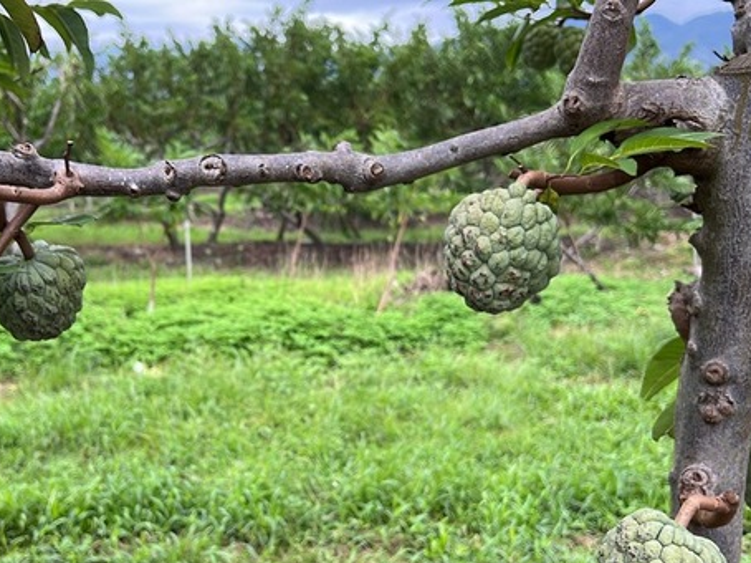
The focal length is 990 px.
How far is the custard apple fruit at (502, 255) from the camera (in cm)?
79.5
